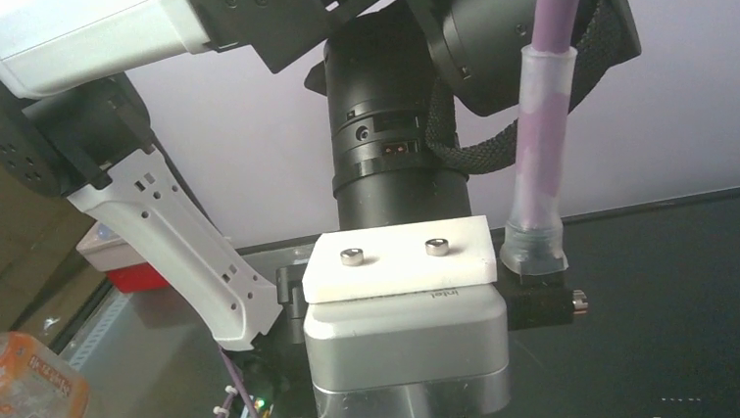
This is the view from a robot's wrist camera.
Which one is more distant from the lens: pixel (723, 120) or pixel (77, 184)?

pixel (723, 120)

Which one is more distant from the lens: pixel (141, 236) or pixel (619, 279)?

pixel (619, 279)

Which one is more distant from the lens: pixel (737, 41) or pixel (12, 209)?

pixel (12, 209)

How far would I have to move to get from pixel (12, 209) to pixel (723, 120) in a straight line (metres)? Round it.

3.26

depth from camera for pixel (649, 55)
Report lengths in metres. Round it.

0.53

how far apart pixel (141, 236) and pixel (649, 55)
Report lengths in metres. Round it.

0.61

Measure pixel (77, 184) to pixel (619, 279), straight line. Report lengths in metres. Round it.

0.55

